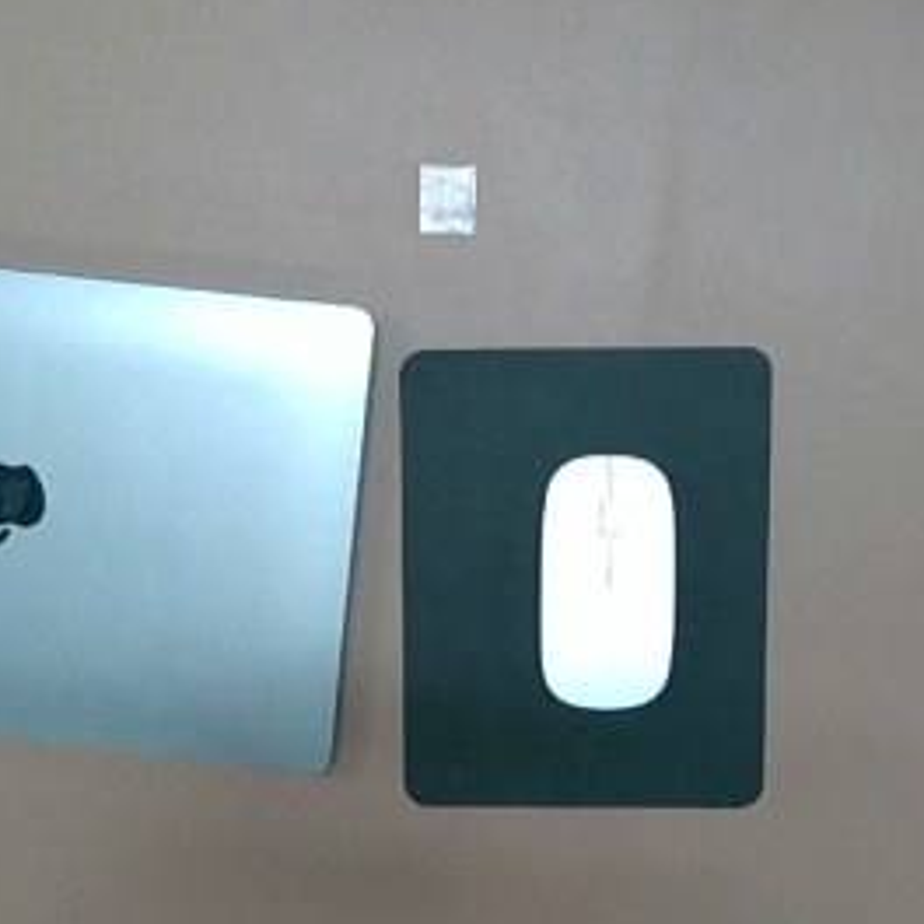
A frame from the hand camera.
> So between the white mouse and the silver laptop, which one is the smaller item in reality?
white mouse
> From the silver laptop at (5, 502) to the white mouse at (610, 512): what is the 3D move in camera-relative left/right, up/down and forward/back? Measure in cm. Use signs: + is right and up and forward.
27.1, -0.5, -0.4
